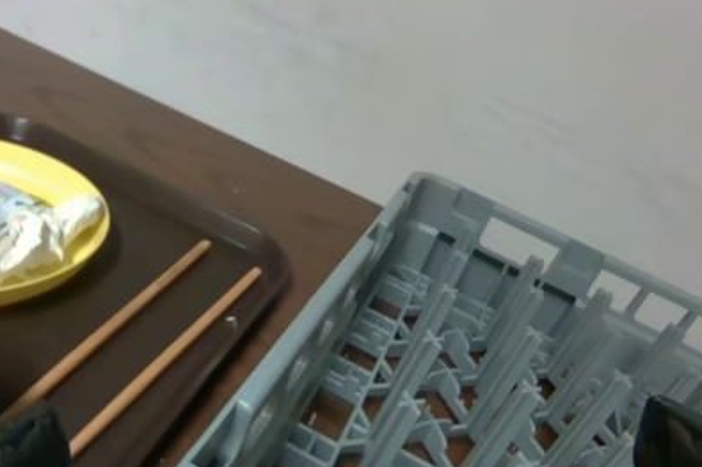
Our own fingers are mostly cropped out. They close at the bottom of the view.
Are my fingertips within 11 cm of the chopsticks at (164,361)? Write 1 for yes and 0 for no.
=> 0
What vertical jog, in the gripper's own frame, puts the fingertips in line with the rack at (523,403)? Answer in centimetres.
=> down by 13.0 cm
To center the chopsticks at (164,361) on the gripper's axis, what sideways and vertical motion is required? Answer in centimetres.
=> left by 10.0 cm / down by 12.5 cm
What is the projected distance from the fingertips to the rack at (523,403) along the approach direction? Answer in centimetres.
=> 16.5 cm
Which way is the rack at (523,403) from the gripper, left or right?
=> right
